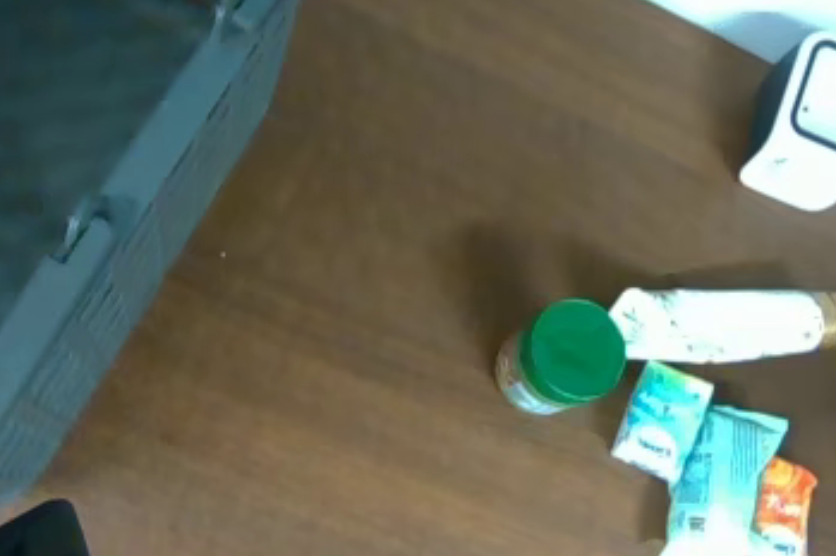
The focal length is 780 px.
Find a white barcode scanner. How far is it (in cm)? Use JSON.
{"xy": [822, 97], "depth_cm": 64.2}
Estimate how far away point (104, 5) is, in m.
0.568
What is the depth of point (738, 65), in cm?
72.6
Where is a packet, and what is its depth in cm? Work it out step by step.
Pixel: (717, 492)
Opposite edges: (678, 482), (756, 504)
Apparent span = sqrt((756 - 678)^2 + (504 - 482)^2) = 81 px
Actual span: about 5.6 cm
Depth = focal length * actual span / apparent span = 780 * 5.6 / 81 = 53.9 cm
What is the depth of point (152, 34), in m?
0.570
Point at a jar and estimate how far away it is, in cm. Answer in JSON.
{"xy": [561, 358], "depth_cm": 50.1}
